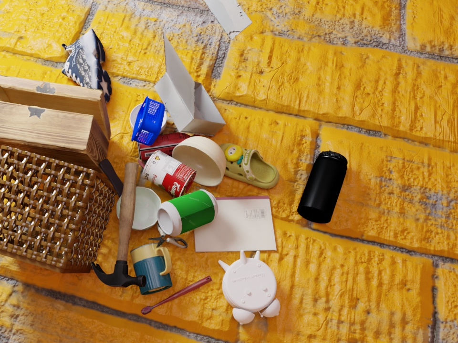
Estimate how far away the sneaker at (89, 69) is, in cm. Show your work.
Edges: (91, 28), (106, 101)
Real size across the view ≈ 22.3 cm
Size in the image = √((106 - 91)² + (101 - 28)²) = 75 px
Focal length ≈ 440 px
Distance from the camera = focal length · real size / size in the image = 440 · 22.3 / 75 = 130.8 cm
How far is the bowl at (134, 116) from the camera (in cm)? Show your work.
Edges: (128, 117), (168, 117)
Real size across the view ≈ 11.2 cm
Size in the image = 168 - 128 = 40 px
Distance from the camera = focal length · real size / size in the image = 440 · 11.2 / 40 = 123.2 cm
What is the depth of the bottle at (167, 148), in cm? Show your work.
Edges: (138, 147), (191, 136)
Real size across the view ≈ 15.2 cm
Size in the image = √((191 - 138)² + (147 - 136)²) = 54 px
Distance from the camera = focal length · real size / size in the image = 440 · 15.2 / 54 = 123.9 cm
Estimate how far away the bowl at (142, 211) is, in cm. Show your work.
Edges: (116, 204), (160, 204)
Real size across the view ≈ 11.5 cm
Size in the image = 160 - 116 = 44 px
Distance from the camera = focal length · real size / size in the image = 440 · 11.5 / 44 = 115.0 cm
